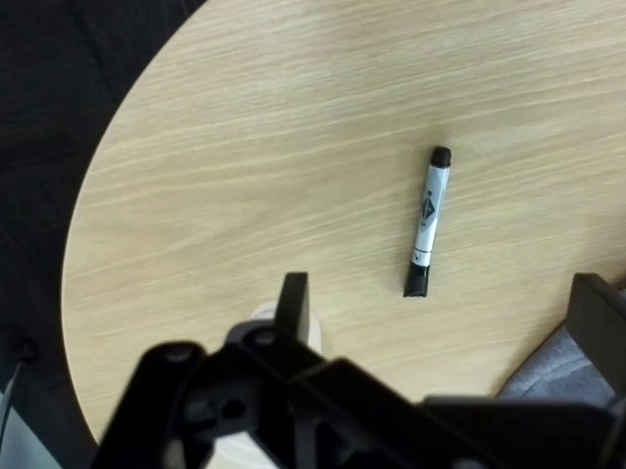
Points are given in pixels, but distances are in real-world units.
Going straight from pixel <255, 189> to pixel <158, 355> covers 293 mm.
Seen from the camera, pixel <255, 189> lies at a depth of 395 mm.
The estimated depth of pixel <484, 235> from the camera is 397 mm.
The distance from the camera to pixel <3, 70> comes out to 1114 mm.
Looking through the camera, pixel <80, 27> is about 1047 mm away.
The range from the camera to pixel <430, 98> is 351 mm.
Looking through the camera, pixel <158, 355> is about 108 mm away.
